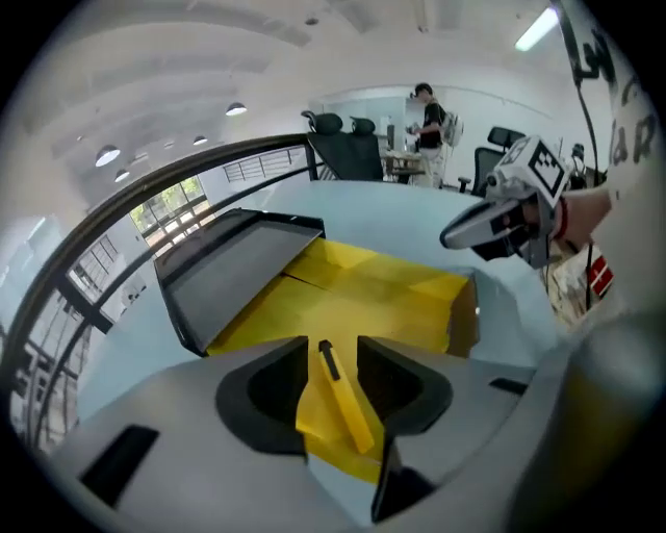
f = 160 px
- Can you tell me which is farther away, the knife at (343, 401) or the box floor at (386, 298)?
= box floor
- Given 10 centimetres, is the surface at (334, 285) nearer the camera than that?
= no
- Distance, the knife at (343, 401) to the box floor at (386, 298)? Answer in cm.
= 12.2
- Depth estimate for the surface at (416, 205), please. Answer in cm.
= 41.5
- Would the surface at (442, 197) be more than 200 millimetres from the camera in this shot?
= yes
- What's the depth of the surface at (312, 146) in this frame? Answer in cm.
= 68.2
